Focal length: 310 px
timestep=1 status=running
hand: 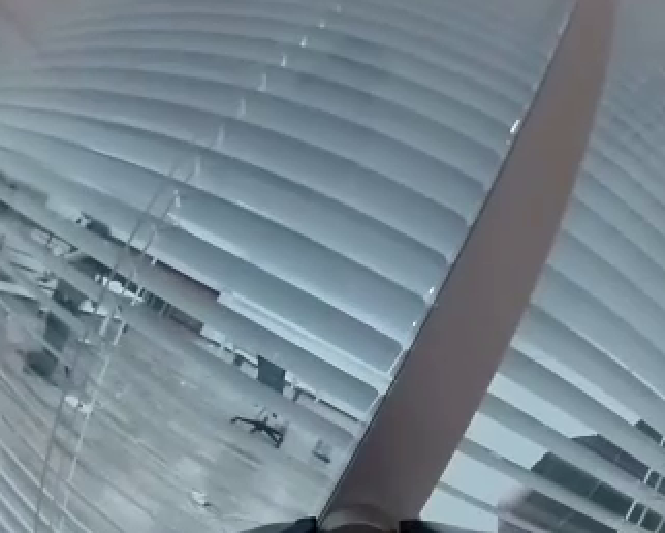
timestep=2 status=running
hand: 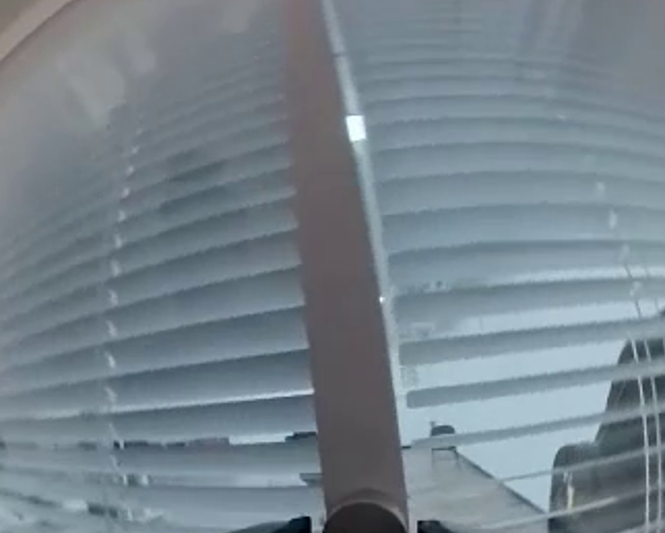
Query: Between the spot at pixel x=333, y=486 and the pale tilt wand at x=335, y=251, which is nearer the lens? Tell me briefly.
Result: the spot at pixel x=333, y=486
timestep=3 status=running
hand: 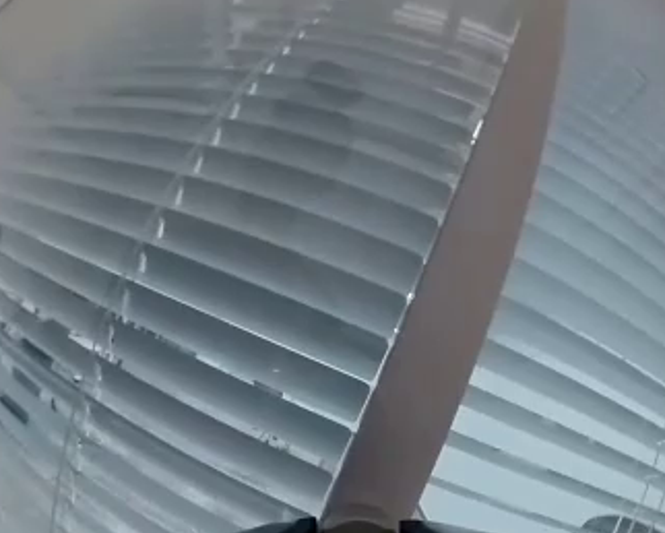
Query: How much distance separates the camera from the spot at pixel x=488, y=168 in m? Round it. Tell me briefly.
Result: Roughly 0.13 m from the viewpoint.
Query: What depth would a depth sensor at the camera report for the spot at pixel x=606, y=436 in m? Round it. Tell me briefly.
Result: Maybe 0.15 m.
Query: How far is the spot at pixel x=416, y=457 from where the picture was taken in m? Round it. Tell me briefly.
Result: 0.09 m from the camera.
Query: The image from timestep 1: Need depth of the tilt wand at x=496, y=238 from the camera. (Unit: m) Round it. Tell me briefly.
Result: The camera is 0.12 m from the tilt wand at x=496, y=238.
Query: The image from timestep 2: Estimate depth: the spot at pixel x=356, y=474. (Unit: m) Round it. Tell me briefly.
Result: It's 0.10 m away.
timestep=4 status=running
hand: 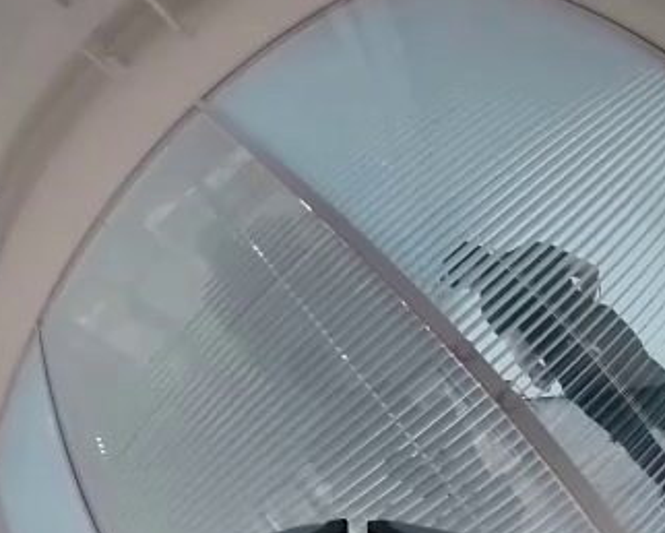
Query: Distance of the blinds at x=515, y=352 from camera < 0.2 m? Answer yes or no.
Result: no
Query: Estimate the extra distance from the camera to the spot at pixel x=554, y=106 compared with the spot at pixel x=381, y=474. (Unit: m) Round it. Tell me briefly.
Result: 0.13 m.
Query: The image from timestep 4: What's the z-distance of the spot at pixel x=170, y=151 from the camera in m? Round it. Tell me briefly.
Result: About 0.86 m.
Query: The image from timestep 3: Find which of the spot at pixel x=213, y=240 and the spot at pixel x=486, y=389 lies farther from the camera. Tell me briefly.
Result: Looks like the spot at pixel x=213, y=240.
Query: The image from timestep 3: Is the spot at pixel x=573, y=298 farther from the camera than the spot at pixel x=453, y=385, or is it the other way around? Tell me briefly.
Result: the spot at pixel x=573, y=298
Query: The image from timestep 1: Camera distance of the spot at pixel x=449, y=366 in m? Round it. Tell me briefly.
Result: It's roughly 0.10 m from the lens.
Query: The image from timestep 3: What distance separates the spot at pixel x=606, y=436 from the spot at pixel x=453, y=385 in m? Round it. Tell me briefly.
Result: ~0.17 m
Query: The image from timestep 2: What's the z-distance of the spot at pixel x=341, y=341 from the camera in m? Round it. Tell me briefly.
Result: It's about 0.12 m away.
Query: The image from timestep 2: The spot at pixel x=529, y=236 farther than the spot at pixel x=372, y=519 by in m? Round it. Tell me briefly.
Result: Just about 0.10 m.
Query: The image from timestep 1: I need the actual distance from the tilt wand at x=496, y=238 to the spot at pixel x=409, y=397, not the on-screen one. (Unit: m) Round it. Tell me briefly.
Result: Approximately 0.07 m.
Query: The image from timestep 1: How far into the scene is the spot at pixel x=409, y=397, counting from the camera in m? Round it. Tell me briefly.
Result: Maybe 0.10 m.
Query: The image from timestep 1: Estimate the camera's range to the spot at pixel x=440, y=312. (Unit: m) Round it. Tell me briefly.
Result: Close to 0.11 m.
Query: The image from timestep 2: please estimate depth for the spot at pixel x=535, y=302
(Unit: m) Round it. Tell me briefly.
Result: Roughly 0.16 m.
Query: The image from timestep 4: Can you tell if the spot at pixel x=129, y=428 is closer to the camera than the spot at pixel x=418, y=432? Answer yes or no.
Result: no
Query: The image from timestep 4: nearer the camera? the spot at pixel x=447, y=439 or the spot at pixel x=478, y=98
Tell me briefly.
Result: The spot at pixel x=447, y=439 is closer.
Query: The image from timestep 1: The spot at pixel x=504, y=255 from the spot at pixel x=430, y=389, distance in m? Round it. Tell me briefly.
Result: That's roughly 0.06 m.
